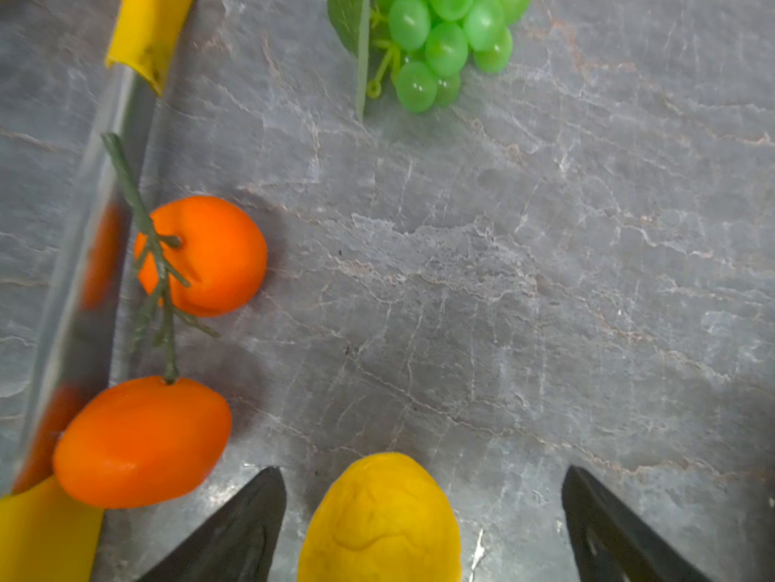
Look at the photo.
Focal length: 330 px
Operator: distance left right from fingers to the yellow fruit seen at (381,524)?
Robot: 13 mm left to line up with the yellow fruit seen at (381,524).
